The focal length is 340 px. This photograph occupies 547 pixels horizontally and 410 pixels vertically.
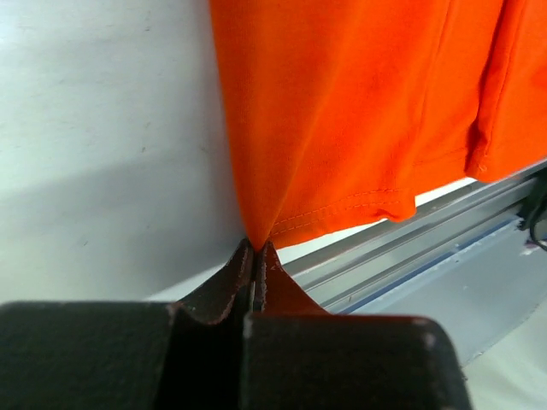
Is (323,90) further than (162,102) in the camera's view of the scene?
Yes

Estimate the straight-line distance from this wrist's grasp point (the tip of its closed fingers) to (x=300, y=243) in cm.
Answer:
2.2

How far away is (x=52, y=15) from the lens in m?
0.08

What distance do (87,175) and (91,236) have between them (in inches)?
0.90

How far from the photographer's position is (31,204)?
96 mm

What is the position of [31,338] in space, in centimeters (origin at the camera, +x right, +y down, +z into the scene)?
(-2.3, 1.3, 3.2)

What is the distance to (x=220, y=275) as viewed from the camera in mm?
101

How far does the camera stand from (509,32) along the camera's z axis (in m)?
0.16

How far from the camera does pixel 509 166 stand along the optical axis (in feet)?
0.68

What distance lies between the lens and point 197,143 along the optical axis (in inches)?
4.41

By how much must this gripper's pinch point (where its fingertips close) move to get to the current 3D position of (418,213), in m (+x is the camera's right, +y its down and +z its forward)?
(0.101, -0.014, 0.067)

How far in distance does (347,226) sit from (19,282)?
13.4 centimetres

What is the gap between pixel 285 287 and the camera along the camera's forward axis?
9.2cm

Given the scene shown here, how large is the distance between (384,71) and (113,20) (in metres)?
0.10

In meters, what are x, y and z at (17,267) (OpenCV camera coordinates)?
(-0.080, 0.019, 0.104)

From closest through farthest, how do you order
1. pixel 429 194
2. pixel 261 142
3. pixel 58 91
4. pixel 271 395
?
pixel 271 395 < pixel 58 91 < pixel 261 142 < pixel 429 194

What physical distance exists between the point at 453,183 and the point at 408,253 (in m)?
0.06

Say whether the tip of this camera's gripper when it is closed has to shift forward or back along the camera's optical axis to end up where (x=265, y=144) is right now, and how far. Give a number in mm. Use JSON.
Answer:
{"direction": "back", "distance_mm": 29}

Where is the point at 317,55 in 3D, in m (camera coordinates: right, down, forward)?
(0.015, -0.051, 0.112)

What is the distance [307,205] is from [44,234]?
9.9 cm

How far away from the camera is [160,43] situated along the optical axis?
3.55 inches

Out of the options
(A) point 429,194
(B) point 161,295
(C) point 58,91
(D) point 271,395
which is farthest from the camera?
(A) point 429,194

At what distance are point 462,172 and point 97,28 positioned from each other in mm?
201

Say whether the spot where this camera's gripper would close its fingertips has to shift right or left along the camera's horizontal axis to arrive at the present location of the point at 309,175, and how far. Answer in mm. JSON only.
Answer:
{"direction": "right", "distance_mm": 22}

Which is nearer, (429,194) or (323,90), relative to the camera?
(323,90)

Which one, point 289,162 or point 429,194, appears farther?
point 429,194

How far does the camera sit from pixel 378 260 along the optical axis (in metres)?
0.23
